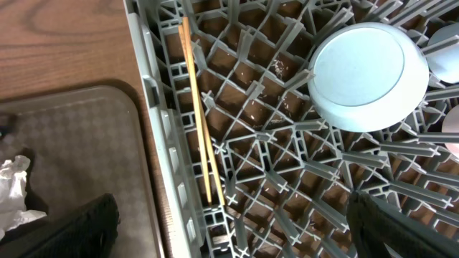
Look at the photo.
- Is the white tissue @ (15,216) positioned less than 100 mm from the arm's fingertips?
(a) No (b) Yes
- a
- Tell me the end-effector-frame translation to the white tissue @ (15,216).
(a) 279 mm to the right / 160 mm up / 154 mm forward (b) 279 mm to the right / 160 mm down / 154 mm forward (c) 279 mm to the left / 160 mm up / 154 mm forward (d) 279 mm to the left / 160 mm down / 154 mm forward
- d
